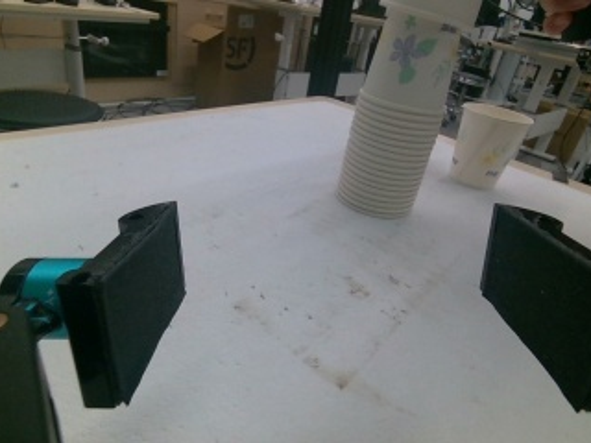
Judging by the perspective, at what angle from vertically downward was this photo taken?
62 degrees
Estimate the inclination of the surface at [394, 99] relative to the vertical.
9 degrees
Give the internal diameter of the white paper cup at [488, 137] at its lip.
6.4 centimetres
